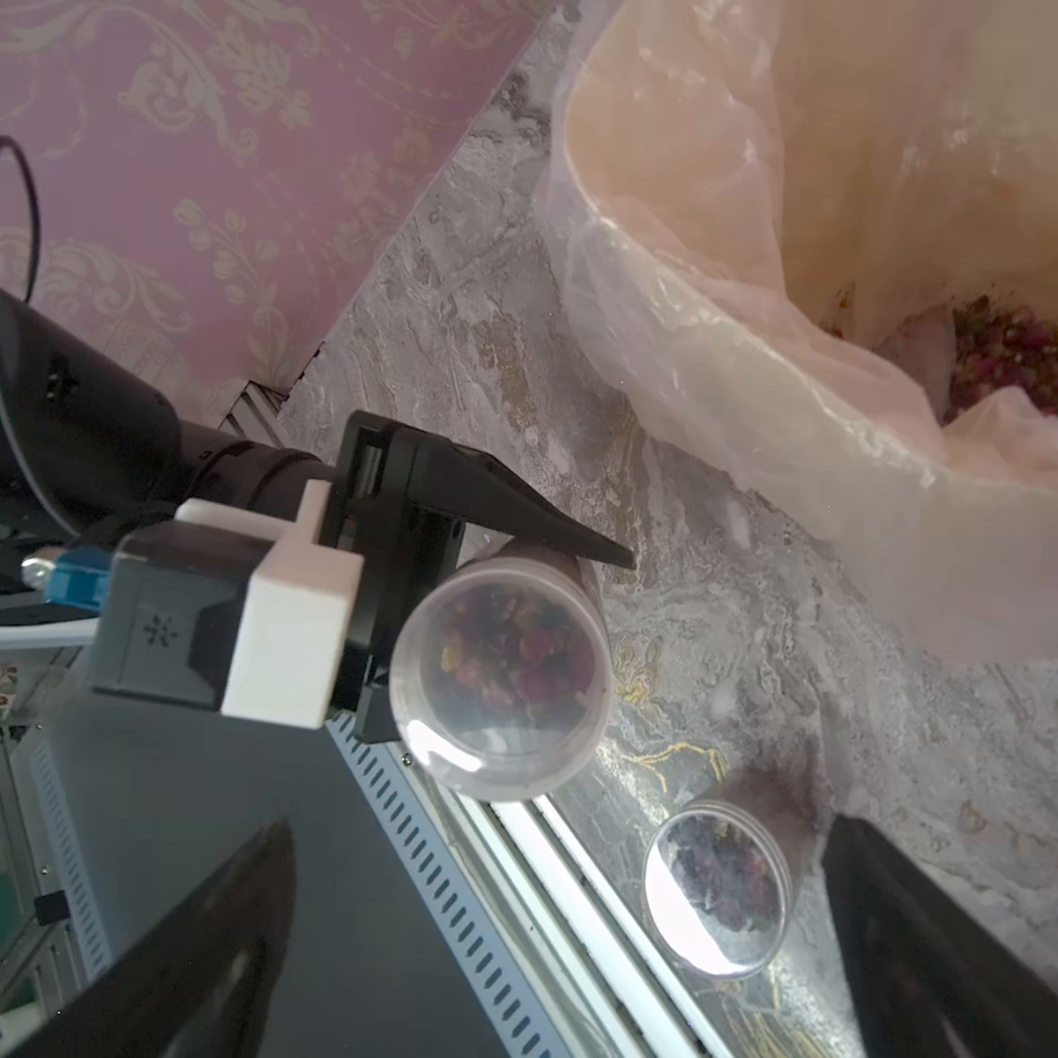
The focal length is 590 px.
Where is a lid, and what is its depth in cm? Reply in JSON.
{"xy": [498, 666], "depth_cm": 16.1}
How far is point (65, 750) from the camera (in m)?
0.698
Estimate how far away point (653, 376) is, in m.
0.207
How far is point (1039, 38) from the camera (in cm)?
24.8
